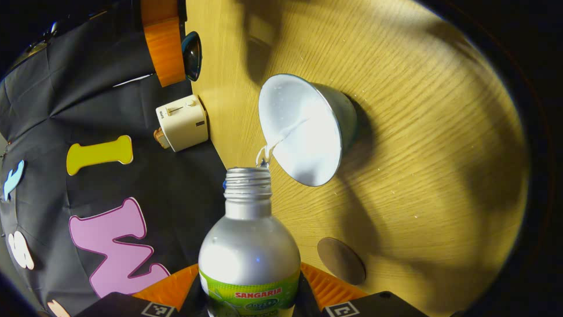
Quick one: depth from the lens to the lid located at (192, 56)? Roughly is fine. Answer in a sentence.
In camera coordinates, the lid located at (192, 56) has a depth of 0.13 m.
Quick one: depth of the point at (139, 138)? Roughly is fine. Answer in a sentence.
In camera coordinates, the point at (139, 138) has a depth of 0.59 m.
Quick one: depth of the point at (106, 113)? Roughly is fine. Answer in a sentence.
In camera coordinates, the point at (106, 113) has a depth of 0.53 m.
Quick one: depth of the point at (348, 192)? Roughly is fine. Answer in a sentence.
In camera coordinates, the point at (348, 192) has a depth of 0.17 m.
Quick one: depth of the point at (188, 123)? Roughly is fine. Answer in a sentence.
In camera coordinates, the point at (188, 123) has a depth of 0.56 m.
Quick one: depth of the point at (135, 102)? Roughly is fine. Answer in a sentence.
In camera coordinates, the point at (135, 102) has a depth of 0.59 m.
